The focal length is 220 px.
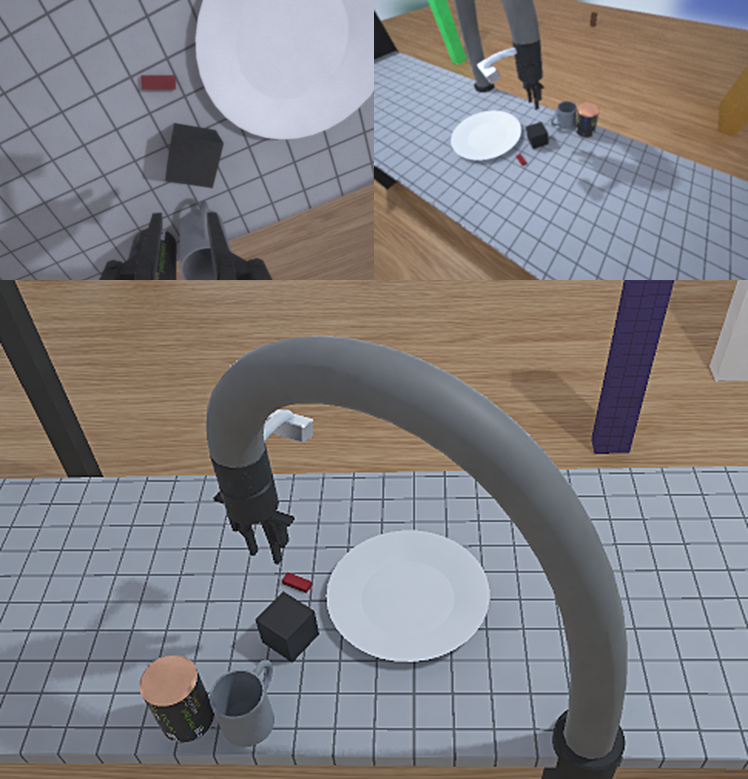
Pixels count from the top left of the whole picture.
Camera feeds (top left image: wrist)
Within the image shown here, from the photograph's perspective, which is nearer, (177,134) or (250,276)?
(250,276)

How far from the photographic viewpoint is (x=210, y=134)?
0.948 feet

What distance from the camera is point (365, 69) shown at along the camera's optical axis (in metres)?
0.288

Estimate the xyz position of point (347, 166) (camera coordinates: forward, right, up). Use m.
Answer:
(0.344, 0.245, -0.041)

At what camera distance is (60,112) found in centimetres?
30.3

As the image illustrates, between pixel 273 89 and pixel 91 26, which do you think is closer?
pixel 91 26

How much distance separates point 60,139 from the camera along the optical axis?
31.4 centimetres

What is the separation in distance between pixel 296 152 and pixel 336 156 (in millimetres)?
64

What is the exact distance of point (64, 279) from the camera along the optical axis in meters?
0.392

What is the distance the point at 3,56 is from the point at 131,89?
0.535 feet

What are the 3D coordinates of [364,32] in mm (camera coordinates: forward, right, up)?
(278, 218, 132)

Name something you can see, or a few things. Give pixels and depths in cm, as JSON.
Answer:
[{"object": "block", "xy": [193, 156], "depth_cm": 26.5}, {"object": "can", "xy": [164, 264], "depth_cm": 30.0}, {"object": "plate", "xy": [292, 54], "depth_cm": 28.8}, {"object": "mug", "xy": [196, 240], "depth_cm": 29.5}]

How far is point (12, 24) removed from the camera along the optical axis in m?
0.269

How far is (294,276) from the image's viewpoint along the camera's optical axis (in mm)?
1459

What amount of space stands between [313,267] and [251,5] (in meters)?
1.701

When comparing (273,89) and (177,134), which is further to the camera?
(273,89)

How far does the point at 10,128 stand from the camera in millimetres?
307

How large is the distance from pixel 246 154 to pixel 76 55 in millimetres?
267
